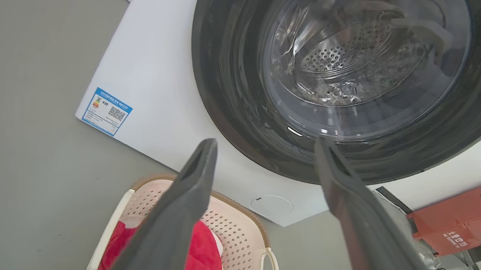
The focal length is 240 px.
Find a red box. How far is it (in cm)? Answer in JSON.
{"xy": [465, 218], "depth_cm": 110.7}
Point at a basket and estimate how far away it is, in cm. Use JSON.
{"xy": [240, 235], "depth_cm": 51.3}
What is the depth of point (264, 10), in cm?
32.0
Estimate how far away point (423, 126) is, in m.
0.409
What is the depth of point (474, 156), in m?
1.008
